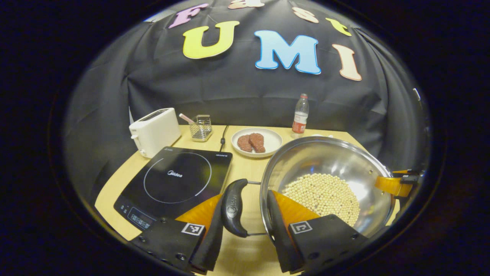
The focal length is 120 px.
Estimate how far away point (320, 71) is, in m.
0.441
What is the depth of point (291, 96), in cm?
56.3
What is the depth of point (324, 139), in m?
0.246
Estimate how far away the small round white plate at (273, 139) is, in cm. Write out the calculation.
True size ≈ 21.1 cm
Edge pixels: (231, 142), (282, 142)
Size in pixels = 282 - 231 = 51 px
Distance = focal length · true size / size in pixels = 120 · 21.1 / 51 = 49.6 cm
